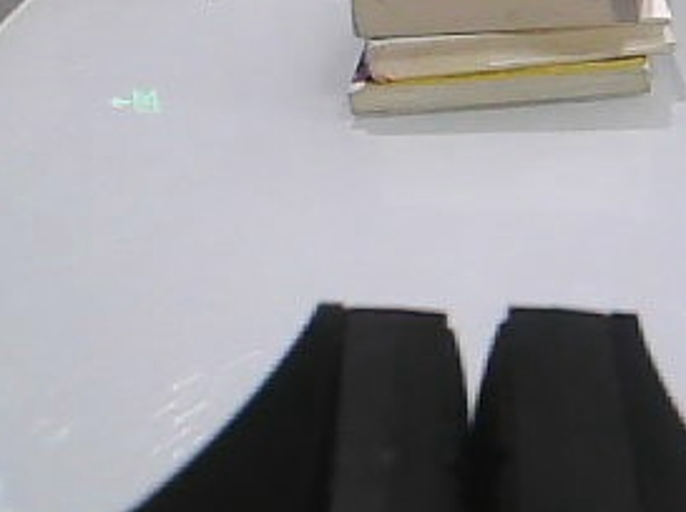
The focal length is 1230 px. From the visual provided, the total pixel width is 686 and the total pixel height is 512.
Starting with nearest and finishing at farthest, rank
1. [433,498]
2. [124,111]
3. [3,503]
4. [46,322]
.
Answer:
1. [433,498]
2. [3,503]
3. [46,322]
4. [124,111]

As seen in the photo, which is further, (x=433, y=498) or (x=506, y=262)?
(x=506, y=262)

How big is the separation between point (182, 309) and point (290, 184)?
0.341 feet

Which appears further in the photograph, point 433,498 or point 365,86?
point 365,86

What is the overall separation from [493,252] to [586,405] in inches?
15.81

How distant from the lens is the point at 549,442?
93 mm

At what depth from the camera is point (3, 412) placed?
459 mm

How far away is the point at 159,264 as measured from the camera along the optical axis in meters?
0.535

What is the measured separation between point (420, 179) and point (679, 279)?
14.8 centimetres

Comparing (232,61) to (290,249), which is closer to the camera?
(290,249)

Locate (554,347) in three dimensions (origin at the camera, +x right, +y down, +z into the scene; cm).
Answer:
(1.8, 0.8, 10.7)

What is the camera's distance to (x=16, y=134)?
0.686 metres

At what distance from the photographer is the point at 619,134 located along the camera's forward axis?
0.568 metres

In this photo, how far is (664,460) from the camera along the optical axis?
92 mm

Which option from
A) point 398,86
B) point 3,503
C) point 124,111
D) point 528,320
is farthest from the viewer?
point 124,111

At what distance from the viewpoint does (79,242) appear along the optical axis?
22.23 inches

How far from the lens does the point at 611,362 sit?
10.4 cm

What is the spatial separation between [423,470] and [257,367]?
366 millimetres

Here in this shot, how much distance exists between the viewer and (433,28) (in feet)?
2.006

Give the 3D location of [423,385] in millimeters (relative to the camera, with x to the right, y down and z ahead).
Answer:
(7, 11, 104)

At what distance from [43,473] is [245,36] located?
1.316 ft

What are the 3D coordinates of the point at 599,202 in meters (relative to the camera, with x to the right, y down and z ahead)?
(0.109, -0.022, 0.518)
